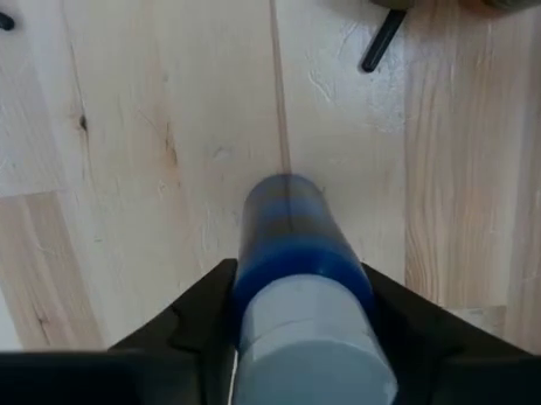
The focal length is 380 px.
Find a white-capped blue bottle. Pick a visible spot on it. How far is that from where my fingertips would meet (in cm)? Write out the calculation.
Where the fingertips would meet: at (293, 276), depth ≈ 10.9 cm
White-capped blue bottle: at (316, 375), depth ≈ 5.8 cm
Ahead = object depth - fingertip depth = 5.8 - 10.9 = -5.1 cm
Right of the fingertips ≈ -0.2 cm
Down from the fingertips ≈ 0.7 cm
Distance = √(ahead² + right² + down²) = √((-5.1)² + (-0.2)² + 0.7²) = 5.2 cm
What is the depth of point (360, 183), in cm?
14.8
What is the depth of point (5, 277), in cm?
16.6
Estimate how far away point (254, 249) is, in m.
0.087
